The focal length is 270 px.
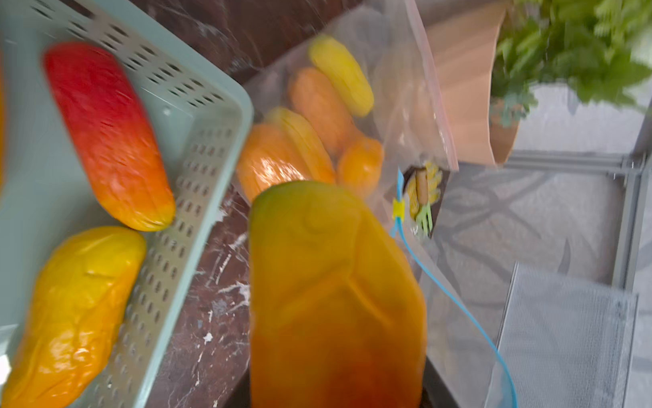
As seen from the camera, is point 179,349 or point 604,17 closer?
point 604,17

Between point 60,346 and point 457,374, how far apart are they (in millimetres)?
725

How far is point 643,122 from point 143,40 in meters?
0.75

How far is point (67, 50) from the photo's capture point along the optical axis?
16.8 centimetres

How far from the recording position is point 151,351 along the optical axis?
0.617ft

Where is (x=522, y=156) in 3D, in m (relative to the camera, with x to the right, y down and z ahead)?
(0.511, -0.115, 0.667)

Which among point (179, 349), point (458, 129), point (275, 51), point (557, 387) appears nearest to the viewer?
point (179, 349)

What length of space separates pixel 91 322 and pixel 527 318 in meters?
0.74

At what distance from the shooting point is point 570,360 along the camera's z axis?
0.51 m

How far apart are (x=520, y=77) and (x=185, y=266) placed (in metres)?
0.40

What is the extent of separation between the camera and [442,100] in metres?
0.33

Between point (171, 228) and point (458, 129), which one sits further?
point (458, 129)

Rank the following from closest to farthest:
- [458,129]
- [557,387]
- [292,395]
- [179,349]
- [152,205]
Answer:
[292,395] < [152,205] < [179,349] < [458,129] < [557,387]

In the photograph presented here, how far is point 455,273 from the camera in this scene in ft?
2.31

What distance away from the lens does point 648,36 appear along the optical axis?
0.666ft

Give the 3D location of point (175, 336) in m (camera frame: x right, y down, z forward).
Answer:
(-0.147, 0.122, 0.276)

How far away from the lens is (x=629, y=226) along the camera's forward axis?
50.4cm

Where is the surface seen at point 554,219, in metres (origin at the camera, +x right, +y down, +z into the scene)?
(0.545, 0.035, 0.607)

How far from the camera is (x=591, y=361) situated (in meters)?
0.48

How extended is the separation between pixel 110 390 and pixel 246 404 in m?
0.21

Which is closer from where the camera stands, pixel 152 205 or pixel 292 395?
pixel 292 395

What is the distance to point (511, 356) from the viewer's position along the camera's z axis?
57.0 cm

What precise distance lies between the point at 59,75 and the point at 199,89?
2.87 inches
